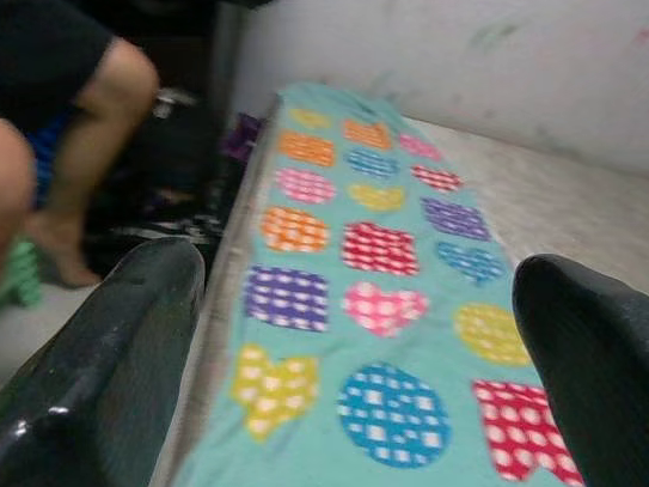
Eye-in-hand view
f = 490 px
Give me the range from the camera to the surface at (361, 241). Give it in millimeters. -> 835
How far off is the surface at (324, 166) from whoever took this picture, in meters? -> 1.024
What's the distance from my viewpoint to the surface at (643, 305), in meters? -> 0.072
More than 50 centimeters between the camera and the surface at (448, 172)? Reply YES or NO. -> YES.
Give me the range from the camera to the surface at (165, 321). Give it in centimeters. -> 7.8
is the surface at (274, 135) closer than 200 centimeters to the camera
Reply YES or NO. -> YES.
